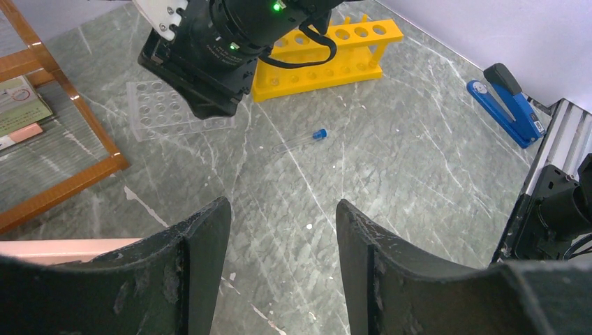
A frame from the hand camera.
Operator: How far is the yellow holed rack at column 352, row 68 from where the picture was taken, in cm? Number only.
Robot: 50.7
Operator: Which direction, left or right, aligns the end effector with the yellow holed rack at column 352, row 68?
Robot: right
